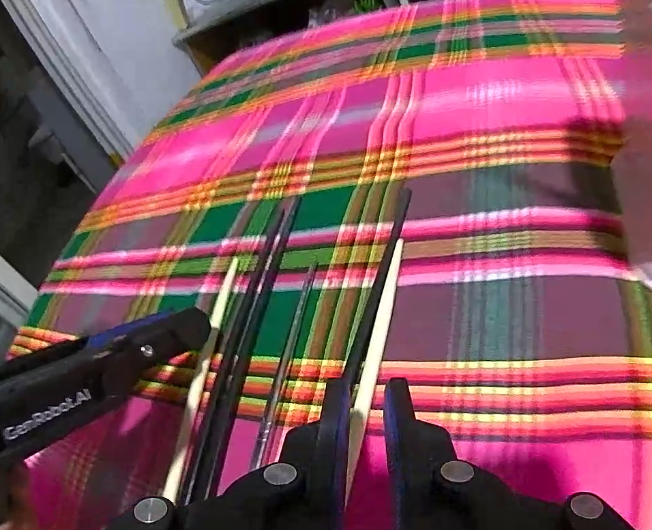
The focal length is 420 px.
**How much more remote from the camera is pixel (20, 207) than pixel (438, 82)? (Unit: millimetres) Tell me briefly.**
Around 2196 mm, I think.

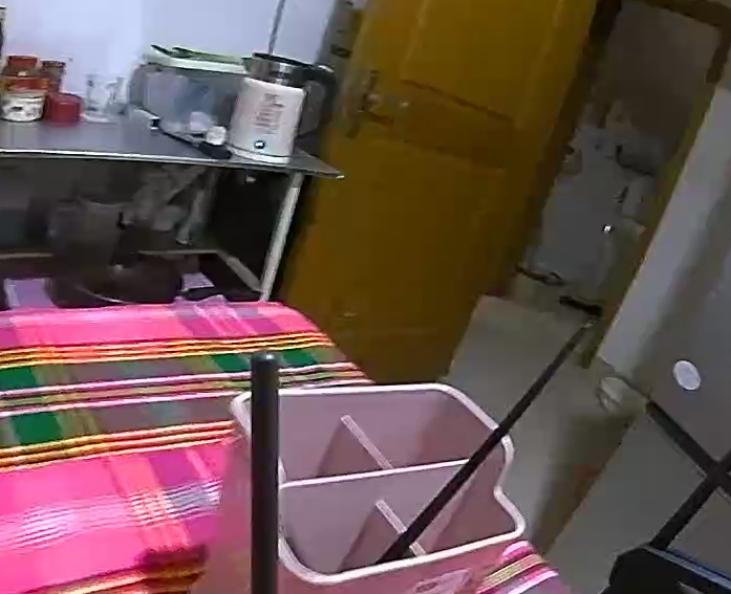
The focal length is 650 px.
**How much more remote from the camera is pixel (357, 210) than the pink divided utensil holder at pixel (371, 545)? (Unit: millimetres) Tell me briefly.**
Around 1425 mm, I think.

